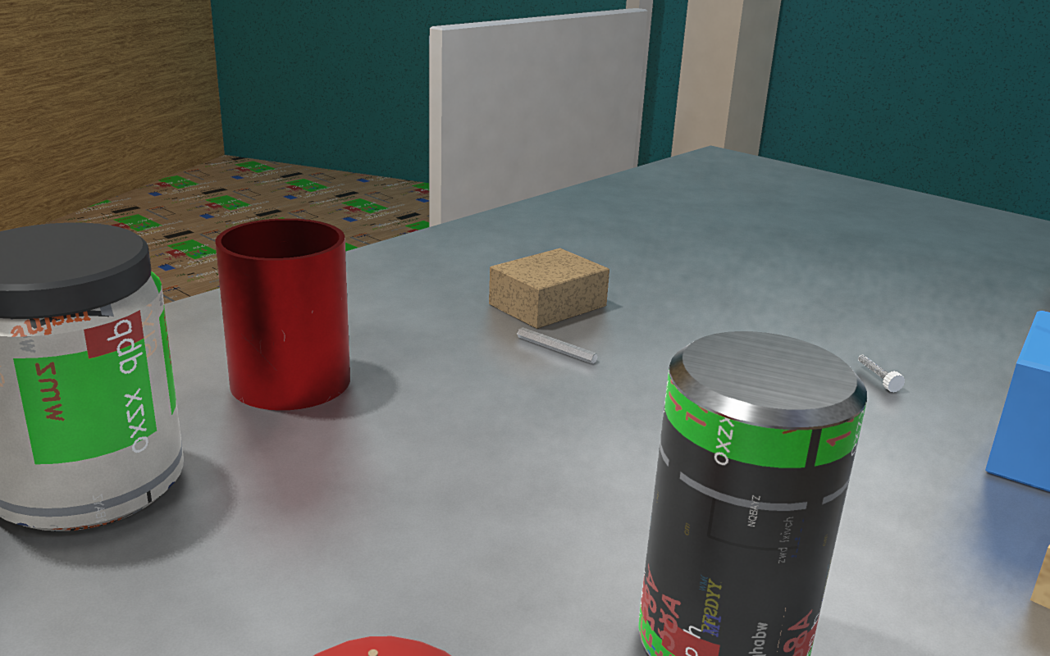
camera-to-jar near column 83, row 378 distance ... 386 millimeters.
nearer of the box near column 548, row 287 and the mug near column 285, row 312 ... The mug.
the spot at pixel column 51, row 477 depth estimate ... 398 millimeters.
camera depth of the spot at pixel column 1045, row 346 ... 481 millimeters.
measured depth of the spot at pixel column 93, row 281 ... 379 millimeters.
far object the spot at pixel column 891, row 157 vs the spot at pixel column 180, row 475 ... The spot at pixel column 891, row 157.
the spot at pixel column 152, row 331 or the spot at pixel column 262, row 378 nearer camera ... The spot at pixel column 152, row 331.
